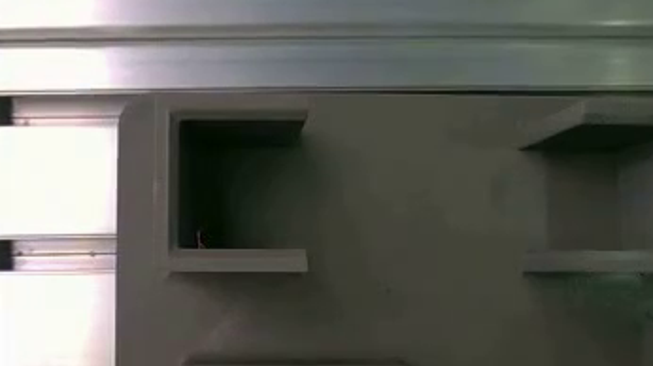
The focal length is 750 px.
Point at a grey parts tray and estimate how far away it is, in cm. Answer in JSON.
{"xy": [404, 195], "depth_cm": 20.1}
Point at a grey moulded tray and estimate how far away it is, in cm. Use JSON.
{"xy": [627, 172], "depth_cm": 19.4}
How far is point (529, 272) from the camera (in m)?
0.20
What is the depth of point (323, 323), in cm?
19.9
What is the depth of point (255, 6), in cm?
21.1
